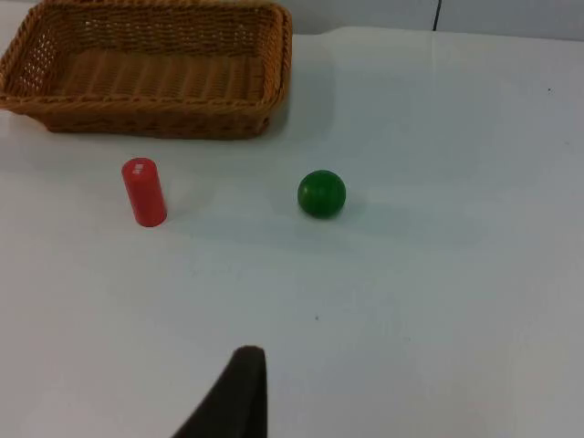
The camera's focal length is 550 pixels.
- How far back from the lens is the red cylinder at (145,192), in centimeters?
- Approximately 47.7 centimeters
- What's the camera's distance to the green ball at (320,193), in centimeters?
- Approximately 49.2 centimeters
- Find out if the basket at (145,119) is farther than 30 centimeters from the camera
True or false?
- True
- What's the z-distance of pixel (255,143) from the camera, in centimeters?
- Approximately 58.4 centimeters
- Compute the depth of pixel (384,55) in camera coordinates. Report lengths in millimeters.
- Approximately 692 millimeters
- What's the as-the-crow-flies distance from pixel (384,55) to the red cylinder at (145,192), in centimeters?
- Approximately 37.3 centimeters
